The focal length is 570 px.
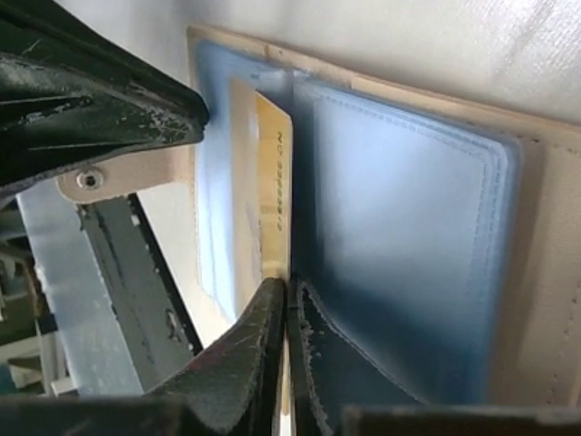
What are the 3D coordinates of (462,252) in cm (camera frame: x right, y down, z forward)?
(3.2, 0.6, 10.4)

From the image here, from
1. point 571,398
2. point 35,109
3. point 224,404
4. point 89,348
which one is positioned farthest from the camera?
point 89,348

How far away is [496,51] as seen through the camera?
0.095m

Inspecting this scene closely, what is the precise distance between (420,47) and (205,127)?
10.2 cm

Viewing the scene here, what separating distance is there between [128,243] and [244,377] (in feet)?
0.914

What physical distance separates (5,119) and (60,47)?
0.032 metres

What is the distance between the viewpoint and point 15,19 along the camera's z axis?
0.165 metres

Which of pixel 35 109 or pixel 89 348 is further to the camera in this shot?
pixel 89 348

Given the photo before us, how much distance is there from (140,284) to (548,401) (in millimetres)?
279

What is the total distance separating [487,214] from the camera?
98 millimetres

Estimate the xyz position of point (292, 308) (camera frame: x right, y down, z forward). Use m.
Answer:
(0.001, 0.019, 0.120)

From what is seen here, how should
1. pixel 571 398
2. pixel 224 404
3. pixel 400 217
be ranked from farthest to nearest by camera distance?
pixel 400 217 → pixel 571 398 → pixel 224 404

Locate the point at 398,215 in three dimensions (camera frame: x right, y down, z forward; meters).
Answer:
(0.022, 0.000, 0.116)

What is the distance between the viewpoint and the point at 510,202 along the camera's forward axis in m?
0.093

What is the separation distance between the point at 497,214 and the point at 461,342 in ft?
0.089

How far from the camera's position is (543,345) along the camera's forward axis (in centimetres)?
9.6

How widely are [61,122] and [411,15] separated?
124 millimetres

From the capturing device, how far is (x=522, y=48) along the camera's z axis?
0.090 m

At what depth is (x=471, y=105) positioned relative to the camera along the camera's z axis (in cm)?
10.1

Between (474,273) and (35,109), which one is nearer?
(474,273)

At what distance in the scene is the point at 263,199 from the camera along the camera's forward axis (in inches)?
6.17

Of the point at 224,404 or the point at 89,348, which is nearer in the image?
the point at 224,404

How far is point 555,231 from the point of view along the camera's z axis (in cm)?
9.0
